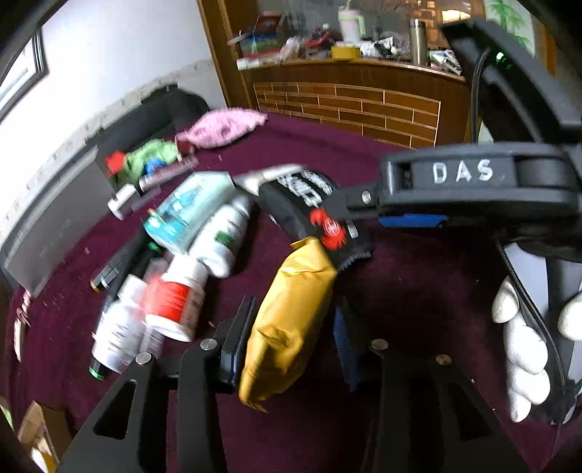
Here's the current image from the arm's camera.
Comparing the gold pouch at (291, 320) with the surface at (362, 150), the nearer to the camera is the gold pouch at (291, 320).
Comparing the surface at (333, 134) with the surface at (174, 124), the nearer to the camera is the surface at (333, 134).
Comparing the surface at (136, 171) with the surface at (156, 413), the nearer to the camera is the surface at (156, 413).
Comparing the surface at (421, 192) with the surface at (147, 339), the nearer to the camera is the surface at (421, 192).
